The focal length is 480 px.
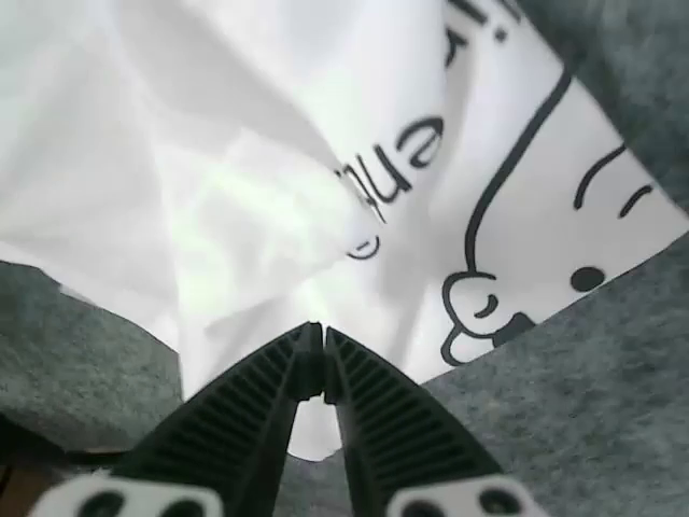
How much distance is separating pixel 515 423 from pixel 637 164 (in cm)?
12.2

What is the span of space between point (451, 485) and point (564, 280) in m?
0.095

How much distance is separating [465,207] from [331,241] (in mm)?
44

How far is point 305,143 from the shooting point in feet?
0.467

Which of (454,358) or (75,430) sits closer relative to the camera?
(454,358)

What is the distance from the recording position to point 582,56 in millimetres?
123

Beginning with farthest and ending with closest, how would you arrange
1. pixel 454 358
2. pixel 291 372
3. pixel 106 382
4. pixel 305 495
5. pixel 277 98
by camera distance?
pixel 305 495 → pixel 106 382 → pixel 454 358 → pixel 277 98 → pixel 291 372

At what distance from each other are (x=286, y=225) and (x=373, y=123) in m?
0.044

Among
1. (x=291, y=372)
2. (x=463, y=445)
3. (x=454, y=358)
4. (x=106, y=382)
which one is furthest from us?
(x=106, y=382)

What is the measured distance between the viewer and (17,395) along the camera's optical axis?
231mm

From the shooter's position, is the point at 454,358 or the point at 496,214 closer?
the point at 496,214

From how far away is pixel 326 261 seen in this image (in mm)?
164

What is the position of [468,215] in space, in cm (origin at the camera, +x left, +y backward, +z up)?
(-3.5, -14.8, 1.3)

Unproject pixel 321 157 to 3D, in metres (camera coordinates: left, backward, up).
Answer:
(0.010, -0.144, 0.030)

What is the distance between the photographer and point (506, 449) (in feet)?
0.715

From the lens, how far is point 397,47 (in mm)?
121

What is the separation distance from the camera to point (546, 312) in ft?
0.512

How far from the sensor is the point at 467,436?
0.091 meters

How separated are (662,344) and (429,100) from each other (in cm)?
12.3

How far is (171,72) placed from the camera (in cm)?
13.4

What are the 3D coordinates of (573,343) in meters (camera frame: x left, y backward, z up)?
(-0.079, -0.177, -0.030)

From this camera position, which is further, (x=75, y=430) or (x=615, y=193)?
(x=75, y=430)

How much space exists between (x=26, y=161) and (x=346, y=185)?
10.2 centimetres
